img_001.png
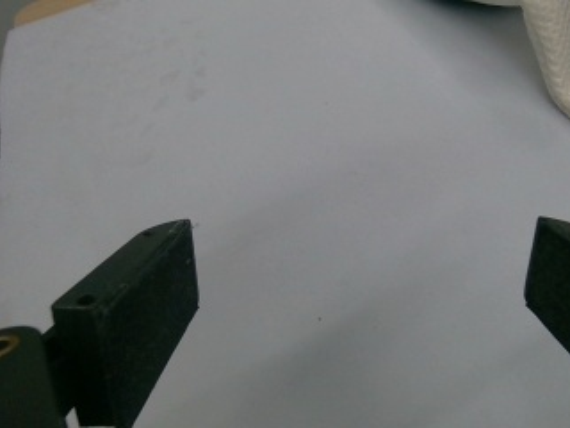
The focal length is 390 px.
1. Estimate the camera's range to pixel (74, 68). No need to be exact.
295 mm
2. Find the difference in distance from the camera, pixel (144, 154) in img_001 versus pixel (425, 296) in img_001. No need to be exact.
81 mm
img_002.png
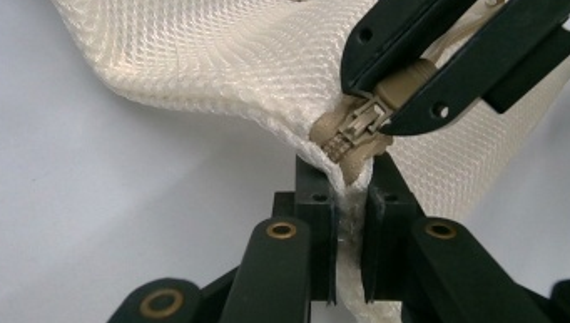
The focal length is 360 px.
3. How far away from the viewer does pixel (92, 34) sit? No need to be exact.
109 mm
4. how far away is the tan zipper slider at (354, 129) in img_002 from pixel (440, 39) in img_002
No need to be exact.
31 mm
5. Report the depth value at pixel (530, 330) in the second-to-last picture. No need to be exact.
127 mm
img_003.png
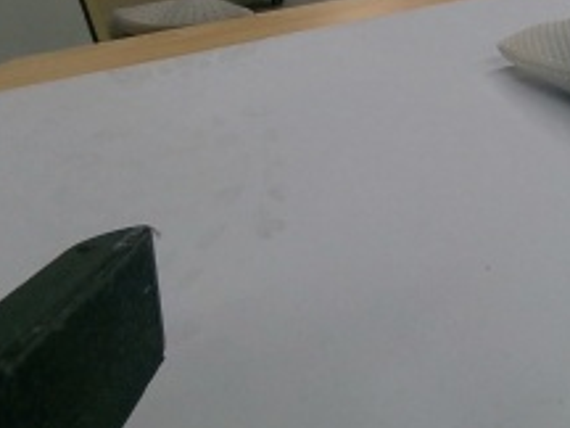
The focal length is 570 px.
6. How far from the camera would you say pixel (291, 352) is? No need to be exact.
214 mm
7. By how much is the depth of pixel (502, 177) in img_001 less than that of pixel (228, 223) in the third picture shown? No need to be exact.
132 mm
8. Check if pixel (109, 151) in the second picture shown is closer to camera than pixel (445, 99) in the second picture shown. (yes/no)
No
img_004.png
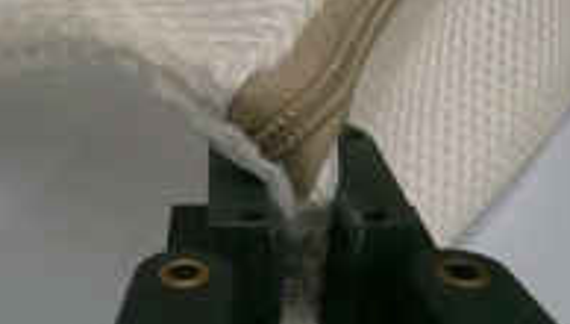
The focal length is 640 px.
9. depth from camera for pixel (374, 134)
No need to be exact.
135 mm
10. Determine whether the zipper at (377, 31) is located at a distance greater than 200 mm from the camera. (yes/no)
No
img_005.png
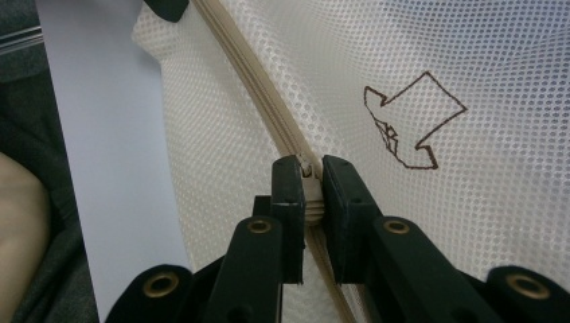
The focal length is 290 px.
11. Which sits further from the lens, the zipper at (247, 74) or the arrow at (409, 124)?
The arrow
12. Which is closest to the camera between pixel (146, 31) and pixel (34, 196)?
Pixel (146, 31)
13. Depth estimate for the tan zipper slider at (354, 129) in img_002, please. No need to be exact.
75 mm
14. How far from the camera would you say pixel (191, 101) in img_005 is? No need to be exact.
169 mm
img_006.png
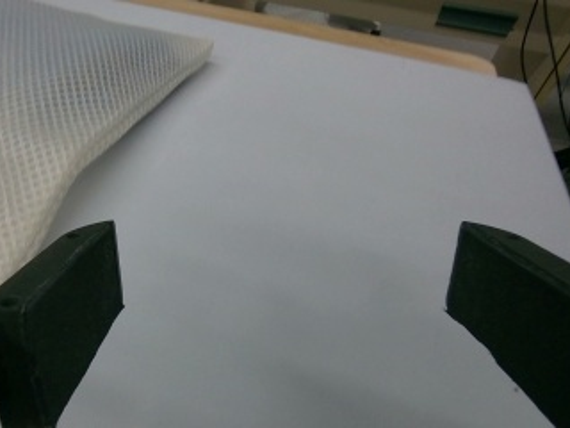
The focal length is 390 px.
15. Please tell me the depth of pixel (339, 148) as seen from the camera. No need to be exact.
227 mm
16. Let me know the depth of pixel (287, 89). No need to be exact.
271 mm
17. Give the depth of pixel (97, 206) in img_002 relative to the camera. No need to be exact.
115 mm
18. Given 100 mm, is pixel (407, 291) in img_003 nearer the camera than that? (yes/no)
No
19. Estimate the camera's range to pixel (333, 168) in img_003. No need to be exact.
288 mm
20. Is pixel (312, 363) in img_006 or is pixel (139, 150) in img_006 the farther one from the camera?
Pixel (139, 150) in img_006
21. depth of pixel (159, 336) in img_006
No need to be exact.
132 mm
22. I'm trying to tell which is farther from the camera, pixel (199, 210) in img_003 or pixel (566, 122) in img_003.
Pixel (199, 210) in img_003
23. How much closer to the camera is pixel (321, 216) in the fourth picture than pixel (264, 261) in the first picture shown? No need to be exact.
78 mm
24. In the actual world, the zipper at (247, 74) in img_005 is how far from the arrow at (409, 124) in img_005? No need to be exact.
109 mm
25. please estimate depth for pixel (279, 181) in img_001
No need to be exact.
191 mm
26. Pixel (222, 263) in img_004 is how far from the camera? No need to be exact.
71 mm
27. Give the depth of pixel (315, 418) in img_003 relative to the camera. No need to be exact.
188 mm
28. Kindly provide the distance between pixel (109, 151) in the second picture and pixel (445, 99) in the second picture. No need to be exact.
108 mm
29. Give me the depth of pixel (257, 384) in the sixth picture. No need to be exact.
125 mm
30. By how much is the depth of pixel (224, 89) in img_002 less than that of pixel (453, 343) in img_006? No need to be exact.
60 mm
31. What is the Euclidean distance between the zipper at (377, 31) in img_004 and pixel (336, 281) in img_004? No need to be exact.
49 mm
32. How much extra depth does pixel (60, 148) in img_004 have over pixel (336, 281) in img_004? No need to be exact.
64 mm
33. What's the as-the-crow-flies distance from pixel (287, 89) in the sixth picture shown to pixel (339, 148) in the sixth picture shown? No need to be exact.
72 mm
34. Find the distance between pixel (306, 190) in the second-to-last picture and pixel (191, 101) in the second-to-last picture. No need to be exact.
107 mm
